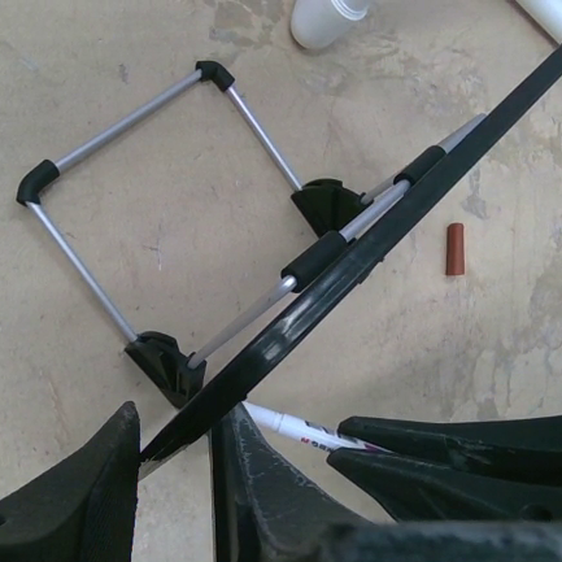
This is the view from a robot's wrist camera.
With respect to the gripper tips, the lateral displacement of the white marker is 43 millimetres right.
